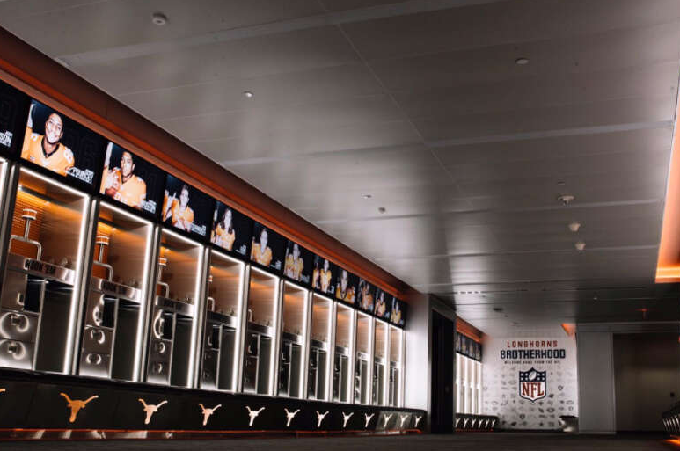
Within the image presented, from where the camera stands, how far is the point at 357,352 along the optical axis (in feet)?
41.9

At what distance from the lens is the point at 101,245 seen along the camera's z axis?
7.59 m

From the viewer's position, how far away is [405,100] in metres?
6.26

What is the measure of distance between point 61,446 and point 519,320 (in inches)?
612

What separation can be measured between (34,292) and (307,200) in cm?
394

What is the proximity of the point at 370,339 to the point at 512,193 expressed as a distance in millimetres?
5510

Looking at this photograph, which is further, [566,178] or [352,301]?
[352,301]

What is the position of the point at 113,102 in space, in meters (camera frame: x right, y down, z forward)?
(-2.22, -1.21, 7.10)

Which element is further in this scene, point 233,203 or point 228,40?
point 233,203

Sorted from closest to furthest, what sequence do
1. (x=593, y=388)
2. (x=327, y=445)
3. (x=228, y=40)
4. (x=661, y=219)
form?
1. (x=228, y=40)
2. (x=327, y=445)
3. (x=661, y=219)
4. (x=593, y=388)

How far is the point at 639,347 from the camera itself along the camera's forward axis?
20560 millimetres

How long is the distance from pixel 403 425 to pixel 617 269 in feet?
16.9

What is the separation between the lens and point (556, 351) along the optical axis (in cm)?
2147

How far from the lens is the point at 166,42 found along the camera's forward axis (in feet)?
18.2

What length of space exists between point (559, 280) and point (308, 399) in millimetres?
5884

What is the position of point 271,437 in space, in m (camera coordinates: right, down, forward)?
(-0.87, 2.71, 8.86)

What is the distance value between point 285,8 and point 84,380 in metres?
3.54

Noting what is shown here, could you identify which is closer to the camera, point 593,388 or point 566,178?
point 566,178

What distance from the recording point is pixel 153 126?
302 inches

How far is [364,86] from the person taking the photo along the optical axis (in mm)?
6039

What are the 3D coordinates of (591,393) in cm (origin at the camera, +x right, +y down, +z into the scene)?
(689, 460, 1841)

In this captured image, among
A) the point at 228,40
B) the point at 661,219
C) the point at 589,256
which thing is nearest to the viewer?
the point at 228,40

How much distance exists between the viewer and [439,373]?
16488 mm
